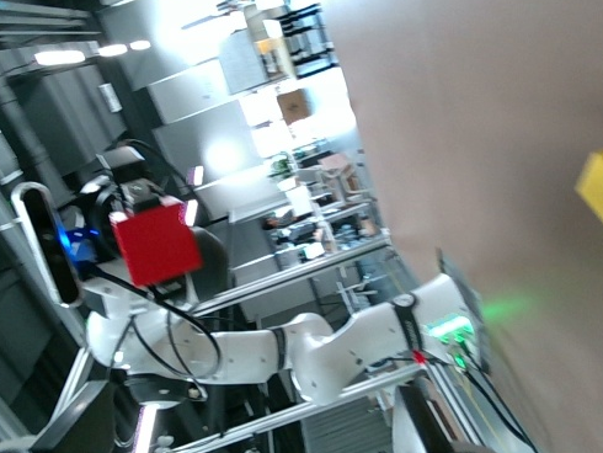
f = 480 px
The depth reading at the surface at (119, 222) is 307 millimeters.
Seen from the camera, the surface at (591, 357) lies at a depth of 573 millimeters.
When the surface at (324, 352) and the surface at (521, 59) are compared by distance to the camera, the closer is the surface at (521, 59).
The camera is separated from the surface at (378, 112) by 1191 millimeters.
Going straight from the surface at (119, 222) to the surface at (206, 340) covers 535 millimeters.
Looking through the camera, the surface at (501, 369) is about 944 millimeters away.
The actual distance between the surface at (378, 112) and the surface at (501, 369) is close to 650 millimeters.
